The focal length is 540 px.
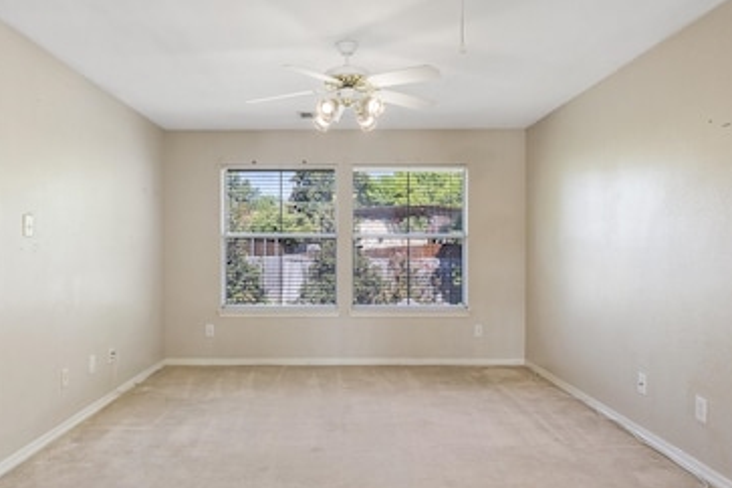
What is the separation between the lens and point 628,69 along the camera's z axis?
366cm

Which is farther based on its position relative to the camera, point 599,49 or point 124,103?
point 124,103

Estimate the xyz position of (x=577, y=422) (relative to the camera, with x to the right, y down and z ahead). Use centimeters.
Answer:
(145, 122, 376)

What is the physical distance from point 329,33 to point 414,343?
3430 millimetres

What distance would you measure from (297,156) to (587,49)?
118 inches

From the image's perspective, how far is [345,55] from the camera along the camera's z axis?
10.9ft

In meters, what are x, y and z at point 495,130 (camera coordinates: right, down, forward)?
(1.31, -1.16, 5.57)

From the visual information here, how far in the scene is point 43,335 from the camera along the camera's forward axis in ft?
10.4

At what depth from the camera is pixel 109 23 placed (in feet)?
9.25

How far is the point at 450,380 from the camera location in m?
4.93

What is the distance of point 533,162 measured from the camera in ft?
17.7

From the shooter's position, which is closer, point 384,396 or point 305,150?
point 384,396

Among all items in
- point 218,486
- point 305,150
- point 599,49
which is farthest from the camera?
point 305,150

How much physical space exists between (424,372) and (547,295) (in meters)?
1.36

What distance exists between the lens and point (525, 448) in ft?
10.7

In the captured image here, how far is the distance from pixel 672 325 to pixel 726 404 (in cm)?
55

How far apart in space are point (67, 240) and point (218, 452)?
1.69 metres

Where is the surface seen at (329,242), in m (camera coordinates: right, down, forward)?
(-0.39, -0.01, 5.60)

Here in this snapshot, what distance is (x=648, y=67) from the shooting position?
3.42 m

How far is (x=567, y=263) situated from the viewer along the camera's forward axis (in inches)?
184

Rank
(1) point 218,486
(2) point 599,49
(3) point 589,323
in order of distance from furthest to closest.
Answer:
(3) point 589,323 > (2) point 599,49 > (1) point 218,486

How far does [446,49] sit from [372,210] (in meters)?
2.48

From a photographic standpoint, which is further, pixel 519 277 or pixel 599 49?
pixel 519 277
